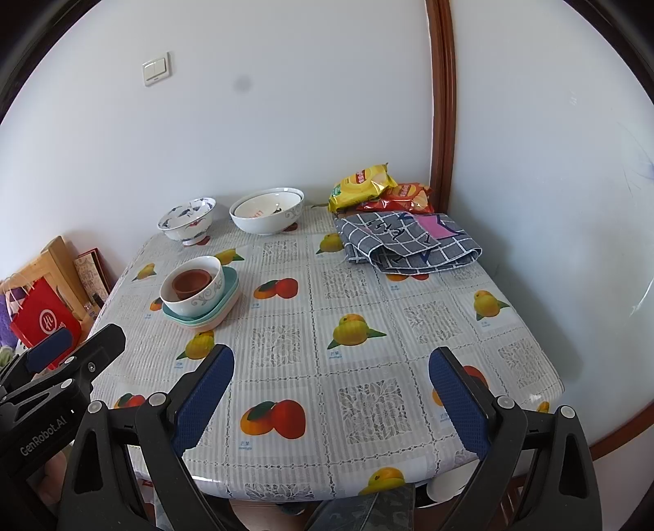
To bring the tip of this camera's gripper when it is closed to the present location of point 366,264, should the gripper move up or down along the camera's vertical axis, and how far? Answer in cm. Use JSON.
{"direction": "up", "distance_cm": 6.4}

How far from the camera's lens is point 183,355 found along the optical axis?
343 millimetres

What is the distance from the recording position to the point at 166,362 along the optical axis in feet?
1.08

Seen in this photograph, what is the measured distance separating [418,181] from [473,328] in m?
0.57

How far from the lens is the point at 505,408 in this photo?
62 millimetres

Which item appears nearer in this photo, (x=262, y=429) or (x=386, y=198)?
(x=262, y=429)

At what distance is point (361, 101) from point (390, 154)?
0.625ft

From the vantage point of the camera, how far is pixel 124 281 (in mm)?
506

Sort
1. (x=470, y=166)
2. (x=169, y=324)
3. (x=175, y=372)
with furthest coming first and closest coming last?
(x=470, y=166)
(x=169, y=324)
(x=175, y=372)

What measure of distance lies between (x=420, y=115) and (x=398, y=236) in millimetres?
440

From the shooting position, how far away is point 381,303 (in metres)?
0.41

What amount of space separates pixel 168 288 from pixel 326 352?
291 millimetres

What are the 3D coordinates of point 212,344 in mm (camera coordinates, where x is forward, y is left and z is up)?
(361, 190, -106)

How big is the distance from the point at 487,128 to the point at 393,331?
0.56 metres

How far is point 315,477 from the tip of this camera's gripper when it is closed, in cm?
20.1

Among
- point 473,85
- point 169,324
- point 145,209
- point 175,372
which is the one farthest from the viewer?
point 145,209

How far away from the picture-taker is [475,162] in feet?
1.82

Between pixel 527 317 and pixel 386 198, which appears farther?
pixel 386 198

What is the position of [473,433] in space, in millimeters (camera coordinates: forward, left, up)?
(64, -48, -53)

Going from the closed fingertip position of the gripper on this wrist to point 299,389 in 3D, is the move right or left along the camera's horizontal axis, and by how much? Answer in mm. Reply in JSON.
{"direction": "left", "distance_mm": 43}

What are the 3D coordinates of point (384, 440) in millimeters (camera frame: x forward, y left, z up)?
(243, -60, -187)

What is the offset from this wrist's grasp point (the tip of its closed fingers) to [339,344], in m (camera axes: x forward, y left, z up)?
(0.222, -0.009, -0.058)

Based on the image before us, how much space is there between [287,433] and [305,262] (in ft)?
1.09

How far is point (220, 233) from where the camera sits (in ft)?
2.11

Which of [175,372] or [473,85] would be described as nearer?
[175,372]

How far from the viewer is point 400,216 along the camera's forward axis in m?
0.53

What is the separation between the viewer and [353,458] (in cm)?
23.0
